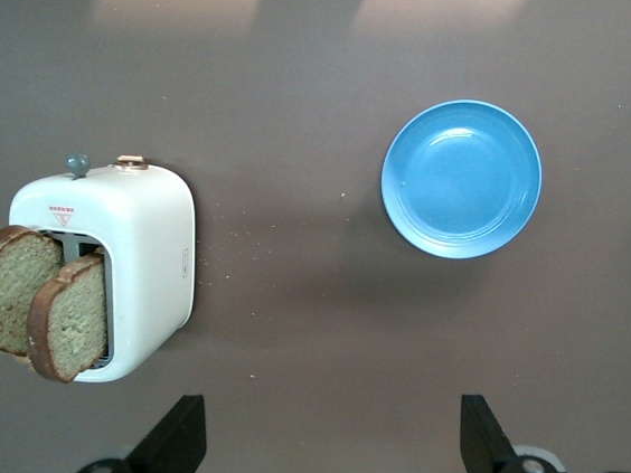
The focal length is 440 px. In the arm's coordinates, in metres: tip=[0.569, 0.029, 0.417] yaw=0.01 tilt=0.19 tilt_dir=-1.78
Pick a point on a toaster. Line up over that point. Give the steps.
Toaster: pixel (130, 208)
Going straight down, the gripper lands at: (367, 196)
Offset right in the picture ≈ -0.233 m
Offset up in the picture ≈ 0.019 m, ignoring height (the point only appears below the landing spot because of the viewpoint)
Picture right, in the arm's axes = (cos(yaw), sin(yaw)) = (cos(0.01), sin(0.01)) = (1.000, 0.010)
Picture up, in the arm's axes = (-sin(yaw), cos(yaw)) = (-0.010, 1.000)
Move = offset right × picture right + offset up × picture up = -0.233 × (1.000, 0.010) + 0.019 × (-0.010, 1.000) = (-0.233, 0.017) m
New position = tip + move = (0.569, 0.029) + (-0.233, 0.017) = (0.336, 0.046) m
Distance to move = √((-0.233)² + 0.017²) = 0.234 m
Lined up already (within 0.02 m)? 0.234 ≥ 0.02, so no
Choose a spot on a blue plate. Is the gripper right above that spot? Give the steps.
Blue plate: pixel (461, 182)
Going straight down, the gripper lands at: (367, 196)
Offset right in the picture ≈ 0.123 m
Offset up in the picture ≈ 0.017 m
Picture right, in the arm's axes = (cos(yaw), sin(yaw)) = (cos(0.01), sin(0.01)) = (1.000, 0.010)
Picture up, in the arm's axes = (-sin(yaw), cos(yaw)) = (-0.010, 1.000)
Move = offset right × picture right + offset up × picture up = 0.123 × (1.000, 0.010) + 0.017 × (-0.010, 1.000) = (0.123, 0.018) m
New position = tip + move = (0.569, 0.029) + (0.123, 0.018) = (0.692, 0.047) m
Distance to move = √(0.123² + 0.018²) = 0.124 m
Lined up (within 0.02 m)? 0.124 ≥ 0.02, so no
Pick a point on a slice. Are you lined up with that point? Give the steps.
Slice: pixel (68, 311)
Going straight down, the gripper lands at: (367, 196)
Offset right in the picture ≈ -0.270 m
Offset up in the picture ≈ -0.063 m
Picture right, in the arm's axes = (cos(yaw), sin(yaw)) = (cos(0.01), sin(0.01)) = (1.000, 0.010)
Picture up, in the arm's axes = (-sin(yaw), cos(yaw)) = (-0.010, 1.000)
Move = offset right × picture right + offset up × picture up = -0.270 × (1.000, 0.010) + (-0.063) × (-0.010, 1.000) = (-0.269, -0.066) m
New position = tip + move = (0.569, 0.029) + (-0.269, -0.066) = (0.300, -0.037) m
Distance to move = √((-0.269)² + (-0.066)²) = 0.277 m
Lined up (within 0.02 m)? 0.277 ≥ 0.02, so no
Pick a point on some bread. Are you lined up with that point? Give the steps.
Bread: pixel (30, 256)
Going straight down, the gripper lands at: (367, 196)
Offset right in the picture ≈ -0.311 m
Offset up in the picture ≈ -0.016 m
Picture right, in the arm's axes = (cos(yaw), sin(yaw)) = (cos(0.01), sin(0.01)) = (1.000, 0.010)
Picture up, in the arm's axes = (-sin(yaw), cos(yaw)) = (-0.010, 1.000)
Move = offset right × picture right + offset up × picture up = -0.311 × (1.000, 0.010) + (-0.016) × (-0.010, 1.000) = (-0.311, -0.019) m
New position = tip + move = (0.569, 0.029) + (-0.311, -0.019) = (0.258, 0.010) m
Distance to move = √((-0.311)² + (-0.019)²) = 0.312 m
Lined up (within 0.02 m)? 0.312 ≥ 0.02, so no
